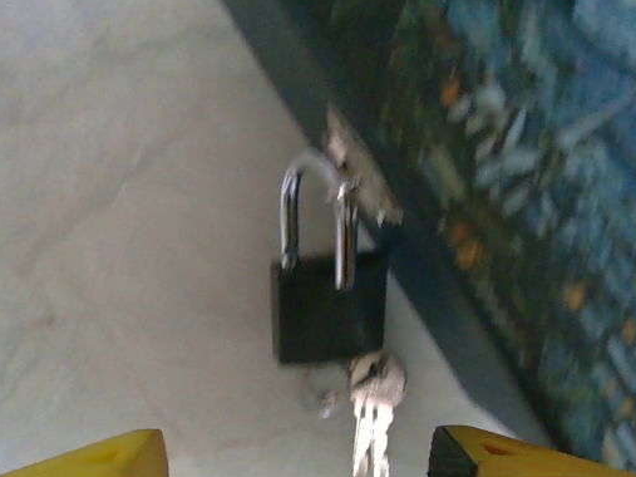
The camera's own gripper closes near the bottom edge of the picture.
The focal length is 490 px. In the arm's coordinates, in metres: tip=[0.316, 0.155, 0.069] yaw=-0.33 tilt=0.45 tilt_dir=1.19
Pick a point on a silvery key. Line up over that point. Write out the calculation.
Silvery key: pixel (376, 388)
Spot straight below the gripper: (294, 383)
Error right in the image ≈ 0.025 m
Error up in the image ≈ -0.003 m
Image right, in the arm's axes = (cos(yaw), sin(yaw)) = (cos(-0.33), sin(-0.33)) = (0.946, -0.324)
Image up, in the arm's axes = (-sin(yaw), cos(yaw)) = (0.324, 0.946)
Move = error right × image right + error up × image up = 0.025 × (0.946, -0.324) + (-0.003) × (0.324, 0.946) = (0.023, -0.011) m
Target = tip + move = (0.316, 0.155) + (0.023, -0.011) = (0.339, 0.144) m
Length of the move = √(0.023² + (-0.011)²) = 0.025 m
Already lined up (within 0.02 m)? 0.025 ≥ 0.02, so no
